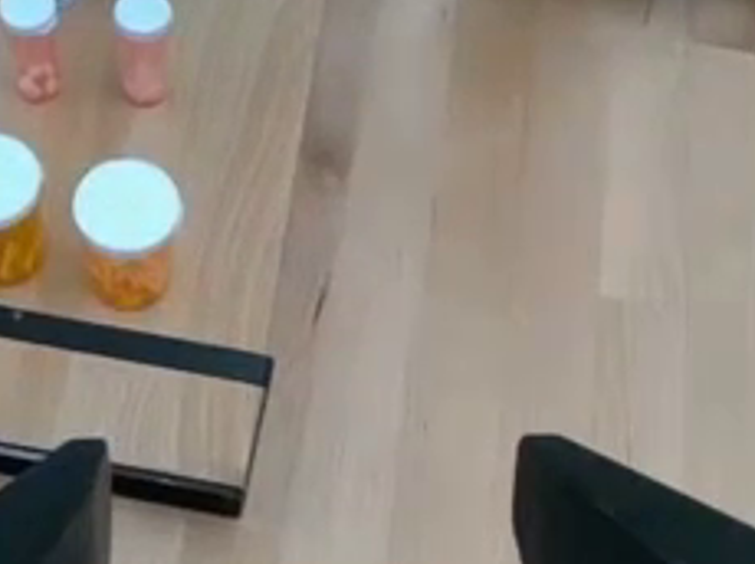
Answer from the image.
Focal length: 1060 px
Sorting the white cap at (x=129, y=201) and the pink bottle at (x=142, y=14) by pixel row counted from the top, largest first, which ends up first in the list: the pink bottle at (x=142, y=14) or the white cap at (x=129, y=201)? the white cap
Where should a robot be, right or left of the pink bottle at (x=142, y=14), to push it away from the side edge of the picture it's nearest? left
